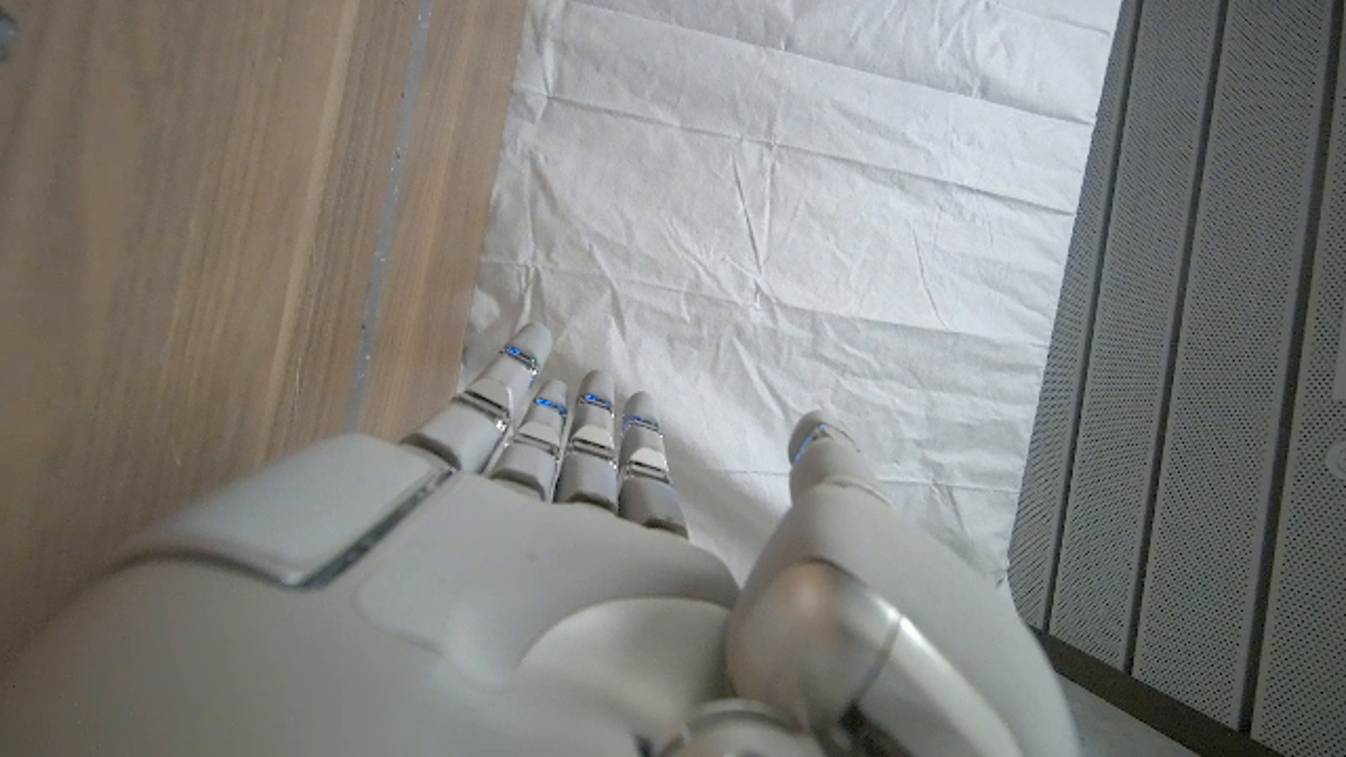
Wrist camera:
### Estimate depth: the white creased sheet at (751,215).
24.0 inches

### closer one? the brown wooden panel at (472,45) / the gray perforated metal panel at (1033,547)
The brown wooden panel

